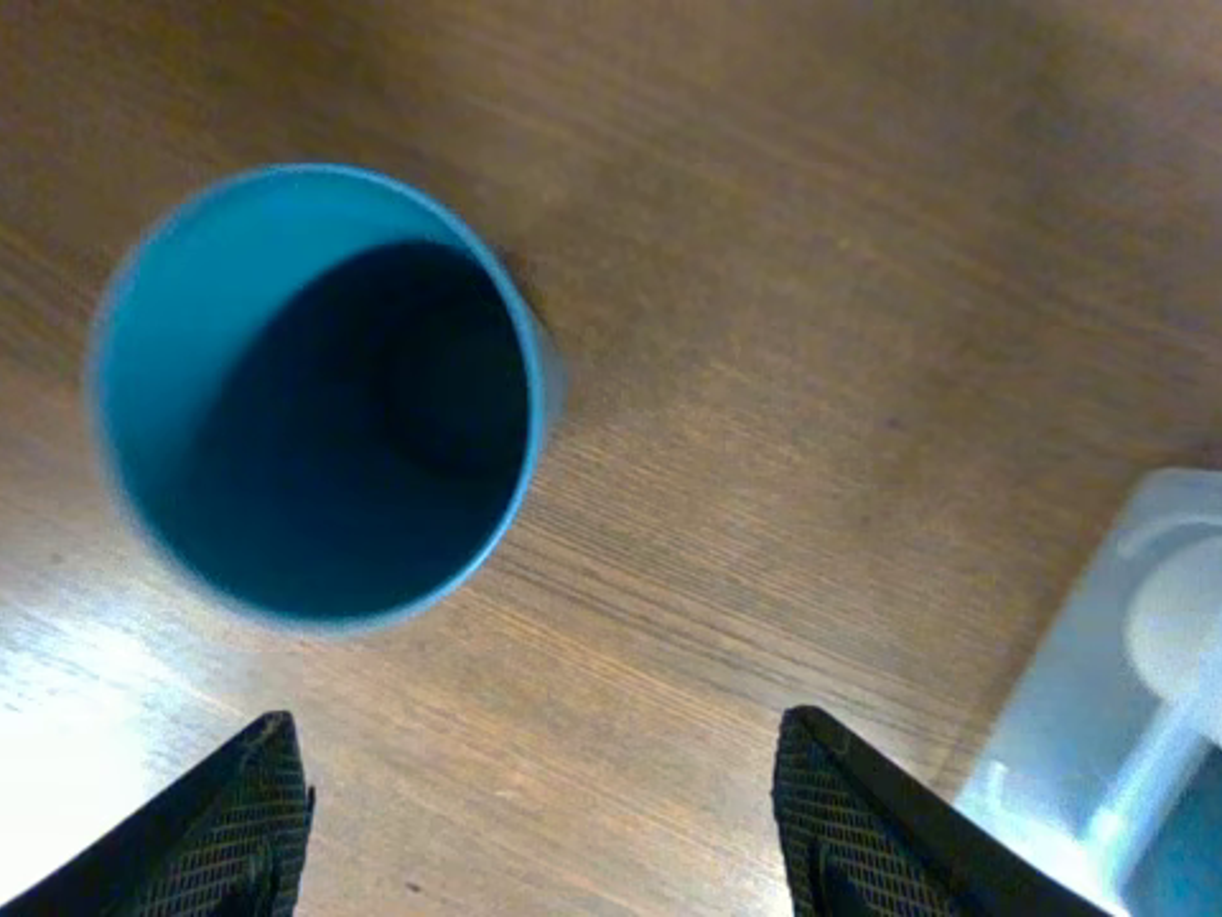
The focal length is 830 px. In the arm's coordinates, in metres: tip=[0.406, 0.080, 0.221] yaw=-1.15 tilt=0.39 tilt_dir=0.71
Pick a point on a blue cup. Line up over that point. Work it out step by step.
Blue cup: pixel (329, 370)
Where the gripper would land: (618, 500)
Error right in the picture ≈ -0.094 m
Error up in the picture ≈ 0.049 m
Picture right, in the arm's axes = (cos(yaw), sin(yaw)) = (cos(-1.15), sin(-1.15)) = (0.408, -0.913)
Picture up, in the arm's axes = (-sin(yaw), cos(yaw)) = (0.913, 0.408)
Move = error right · picture right + error up · picture up = -0.094 · (0.408, -0.913) + 0.049 · (0.913, 0.408) = (0.006, 0.106) m
Target = tip + move = (0.406, 0.080) + (0.006, 0.106) = (0.412, 0.186) m
Length of the move = √(0.006² + 0.106²) = 0.106 m
Lined up already (within 0.02 m)? 0.106 ≥ 0.02, so no
